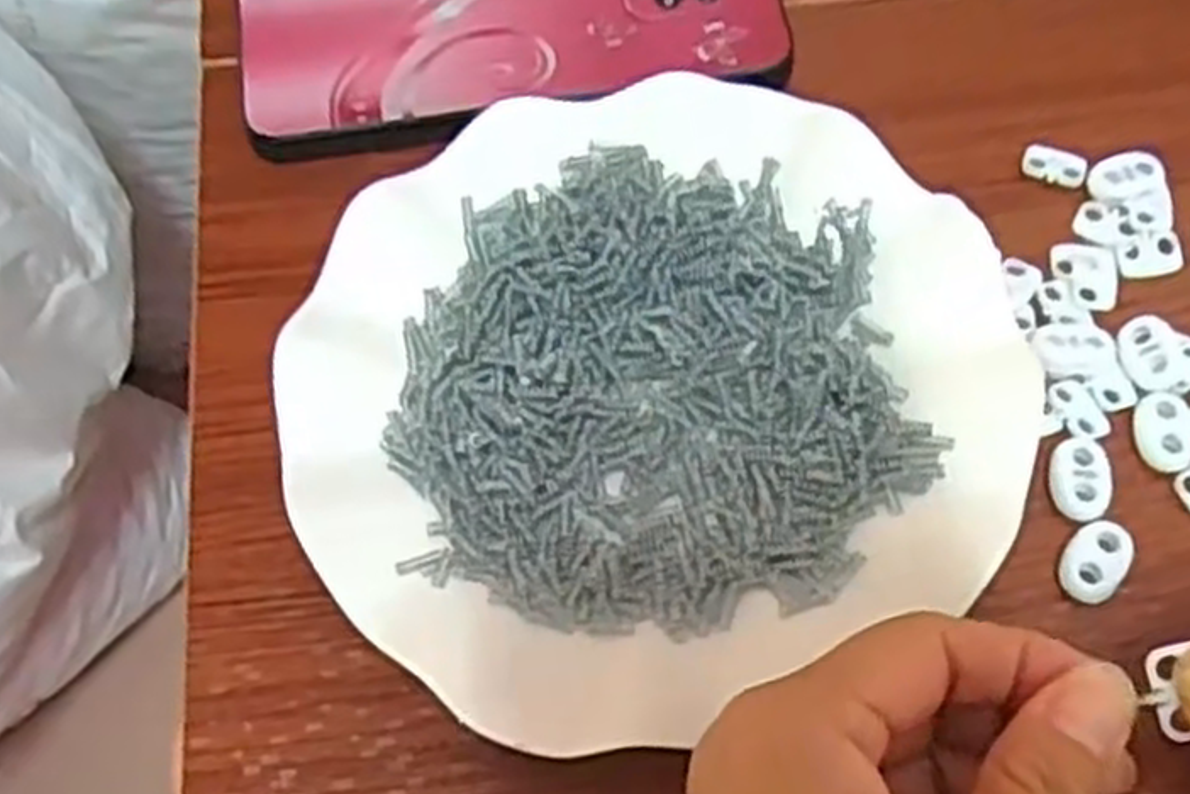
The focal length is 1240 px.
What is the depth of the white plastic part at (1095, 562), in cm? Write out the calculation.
Edge pixels: (1118, 524), (1072, 600)
True size ≈ 2.2 cm
Size in pixels = √((1118 − 1072)² + (600 − 524)²) = 89 px
Depth = focal length × true size / size in pixels = 1240 × 2.2 / 89 = 30.7 cm
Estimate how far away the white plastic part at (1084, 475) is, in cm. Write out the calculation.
Edge pixels: (1080, 436), (1080, 524)
True size ≈ 2.3 cm
Size in pixels = 524 − 436 = 88 px
Depth = focal length × true size / size in pixels = 1240 × 2.3 / 88 = 32.4 cm
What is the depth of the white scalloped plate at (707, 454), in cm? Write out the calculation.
Edge pixels: (274, 416), (1044, 416)
True size ≈ 20.1 cm
Size in pixels = 1044 − 274 = 770 px
Depth = focal length × true size / size in pixels = 1240 × 20.1 / 770 = 32.4 cm
